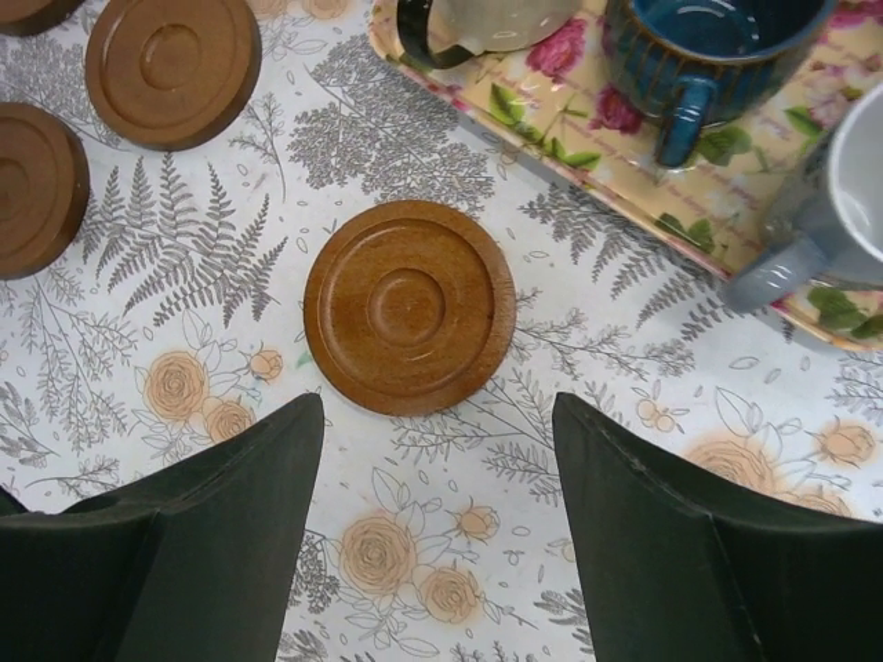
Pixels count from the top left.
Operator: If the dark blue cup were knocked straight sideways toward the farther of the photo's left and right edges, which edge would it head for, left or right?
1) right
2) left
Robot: 2
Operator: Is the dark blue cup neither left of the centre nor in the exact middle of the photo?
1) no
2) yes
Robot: 2
